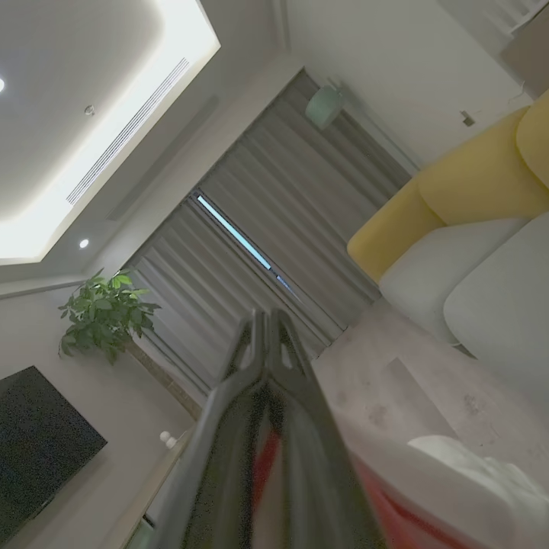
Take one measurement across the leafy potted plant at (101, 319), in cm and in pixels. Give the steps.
Real size ≈ 62.2 cm
Opposite edges: (75, 290), (126, 347)
Apparent size = √((126 − 75)² + (347 − 290)²) = 76 px
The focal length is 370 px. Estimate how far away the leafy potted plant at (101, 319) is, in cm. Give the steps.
Depth = focal length × real size ÷ apparent size = 370 × 62.2 ÷ 76 = 302.8 cm
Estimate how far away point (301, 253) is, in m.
3.568
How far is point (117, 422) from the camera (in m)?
2.686
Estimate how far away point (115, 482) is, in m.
2.301
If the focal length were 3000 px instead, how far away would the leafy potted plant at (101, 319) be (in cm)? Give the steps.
Depth = focal length × real size ÷ apparent size = 3000 × 62.2 ÷ 76 = 2455.3 cm
